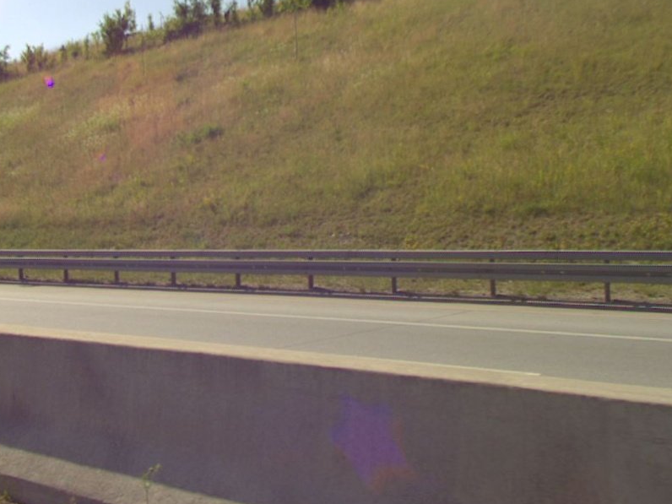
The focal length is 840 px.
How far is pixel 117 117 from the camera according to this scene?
1521 inches

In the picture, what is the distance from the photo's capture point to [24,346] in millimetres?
10019

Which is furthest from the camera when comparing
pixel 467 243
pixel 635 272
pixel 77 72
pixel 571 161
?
pixel 77 72

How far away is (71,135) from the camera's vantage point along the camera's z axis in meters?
39.7

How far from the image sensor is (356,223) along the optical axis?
883 inches

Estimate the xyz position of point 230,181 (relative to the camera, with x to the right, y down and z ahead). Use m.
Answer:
(-3.47, -2.27, 27.60)

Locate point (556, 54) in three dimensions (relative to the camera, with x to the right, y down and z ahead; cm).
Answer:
(709, -637, 3003)

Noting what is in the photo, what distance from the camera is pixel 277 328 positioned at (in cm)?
1220

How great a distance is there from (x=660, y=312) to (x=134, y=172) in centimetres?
2107

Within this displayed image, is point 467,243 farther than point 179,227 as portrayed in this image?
No

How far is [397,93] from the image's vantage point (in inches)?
1208

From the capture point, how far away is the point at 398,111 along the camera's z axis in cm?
2943

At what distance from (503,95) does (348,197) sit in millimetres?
6958

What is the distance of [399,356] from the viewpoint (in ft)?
31.2

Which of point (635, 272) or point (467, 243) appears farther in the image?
point (467, 243)

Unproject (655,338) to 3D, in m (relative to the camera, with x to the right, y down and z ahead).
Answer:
(3.76, 1.02, 11.36)

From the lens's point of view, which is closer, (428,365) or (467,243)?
(428,365)

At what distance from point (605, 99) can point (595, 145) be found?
140 inches

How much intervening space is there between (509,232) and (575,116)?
6.32 meters

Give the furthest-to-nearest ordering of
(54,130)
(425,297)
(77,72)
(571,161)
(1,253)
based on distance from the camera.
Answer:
1. (77,72)
2. (54,130)
3. (1,253)
4. (571,161)
5. (425,297)

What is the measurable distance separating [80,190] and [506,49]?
16.4 metres

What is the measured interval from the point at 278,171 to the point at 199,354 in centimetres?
1764

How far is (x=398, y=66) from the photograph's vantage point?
33666 mm
